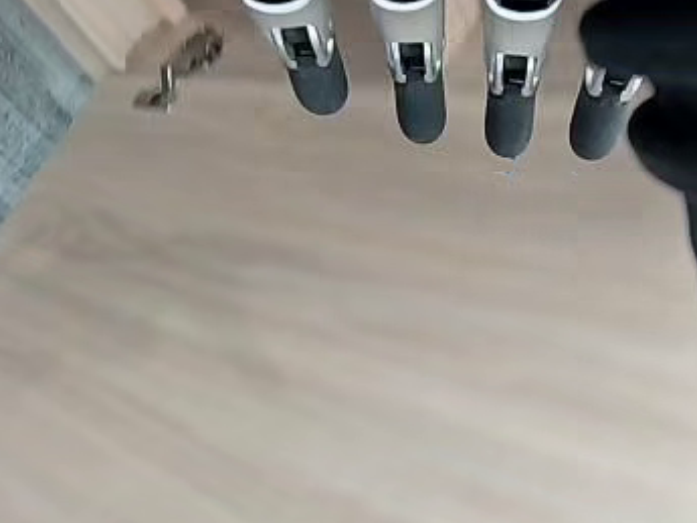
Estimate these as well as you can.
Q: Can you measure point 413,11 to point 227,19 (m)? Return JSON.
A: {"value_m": 0.575}
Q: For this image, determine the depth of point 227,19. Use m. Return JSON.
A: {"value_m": 0.685}
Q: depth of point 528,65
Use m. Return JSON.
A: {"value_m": 0.159}
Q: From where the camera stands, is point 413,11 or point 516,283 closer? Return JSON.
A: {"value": "point 413,11"}
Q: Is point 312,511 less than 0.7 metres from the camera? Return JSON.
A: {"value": true}
